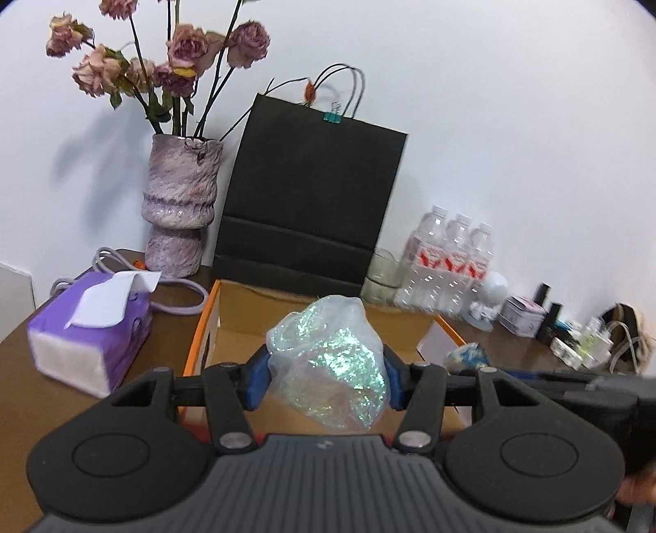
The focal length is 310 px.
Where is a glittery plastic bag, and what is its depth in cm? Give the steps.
Pixel: (326, 367)
Opposite edges: (269, 368), (383, 361)
Size in the image = √((383 − 269)² + (368 − 361)²) = 114 px
True size ≈ 4.7 cm
Depth = focal length × true size ÷ size in the image = 310 × 4.7 ÷ 114 = 12.8 cm
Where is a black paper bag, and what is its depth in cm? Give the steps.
Pixel: (310, 187)
Opposite edges: (229, 183), (381, 223)
Size in the image = √((381 − 229)² + (223 − 183)²) = 157 px
True size ≈ 24.4 cm
Depth = focal length × true size ÷ size in the image = 310 × 24.4 ÷ 157 = 48.2 cm
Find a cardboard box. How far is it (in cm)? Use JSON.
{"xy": [249, 311], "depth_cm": 38.7}
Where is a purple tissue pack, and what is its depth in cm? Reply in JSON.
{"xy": [92, 359], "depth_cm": 20.1}
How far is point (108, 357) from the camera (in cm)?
21.2
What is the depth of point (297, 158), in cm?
44.0
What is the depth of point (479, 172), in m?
0.57
